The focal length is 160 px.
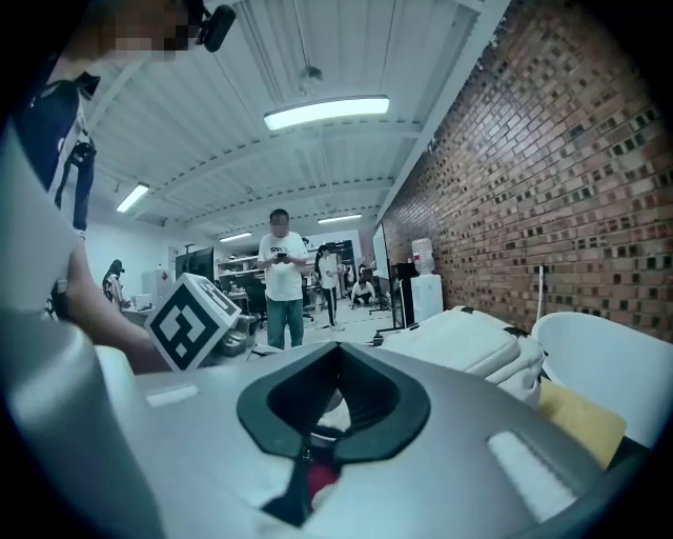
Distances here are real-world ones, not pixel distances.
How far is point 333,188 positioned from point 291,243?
2.151m

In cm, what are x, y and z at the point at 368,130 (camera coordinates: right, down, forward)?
(37.0, -176.0, 167.5)

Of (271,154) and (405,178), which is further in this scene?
(405,178)

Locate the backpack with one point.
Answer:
(463, 333)

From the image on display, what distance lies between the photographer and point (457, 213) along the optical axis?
4.509 feet

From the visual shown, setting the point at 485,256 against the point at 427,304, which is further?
the point at 427,304

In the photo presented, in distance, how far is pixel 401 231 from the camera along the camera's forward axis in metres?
3.065

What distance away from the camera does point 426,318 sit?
5.617 feet

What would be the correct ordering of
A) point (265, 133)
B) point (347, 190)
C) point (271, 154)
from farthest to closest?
point (347, 190)
point (271, 154)
point (265, 133)

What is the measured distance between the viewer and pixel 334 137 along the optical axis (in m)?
1.696

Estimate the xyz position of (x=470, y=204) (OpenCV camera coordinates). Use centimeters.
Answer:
(121.2, -56.3, 117.3)

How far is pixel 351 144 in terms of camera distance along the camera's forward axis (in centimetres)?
207.4

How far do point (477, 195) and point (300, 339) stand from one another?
2.254m

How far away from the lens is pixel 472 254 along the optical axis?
4.146 feet

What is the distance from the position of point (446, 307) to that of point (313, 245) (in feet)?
12.544

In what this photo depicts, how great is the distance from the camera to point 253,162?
2.100 meters

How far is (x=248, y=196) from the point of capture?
3063mm

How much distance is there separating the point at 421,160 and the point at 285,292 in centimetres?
240.0
